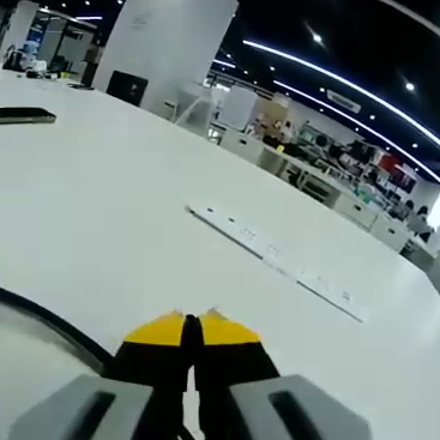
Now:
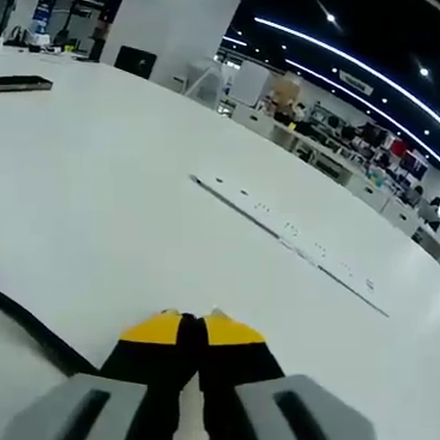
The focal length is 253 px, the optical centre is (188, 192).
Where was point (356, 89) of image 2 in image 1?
[344, 107]
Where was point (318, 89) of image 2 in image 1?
[306, 108]
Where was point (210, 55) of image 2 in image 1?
[200, 80]
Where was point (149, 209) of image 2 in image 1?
[152, 237]
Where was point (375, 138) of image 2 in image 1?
[364, 155]
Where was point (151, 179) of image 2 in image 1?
[152, 211]
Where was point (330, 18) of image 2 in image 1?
[317, 39]
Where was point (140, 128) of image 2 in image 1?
[139, 162]
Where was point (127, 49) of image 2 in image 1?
[119, 74]
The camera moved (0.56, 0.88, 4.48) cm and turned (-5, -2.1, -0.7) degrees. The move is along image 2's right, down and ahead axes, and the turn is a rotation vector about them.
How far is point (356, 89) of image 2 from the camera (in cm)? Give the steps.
Same point in image 1: (344, 107)
Lens distortion: too large to triangulate
Estimated depth ≈ 437.1 cm
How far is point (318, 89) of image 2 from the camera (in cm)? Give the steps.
Same point in image 1: (306, 108)
Lens distortion: too large to triangulate
Estimated depth ≈ 478.2 cm
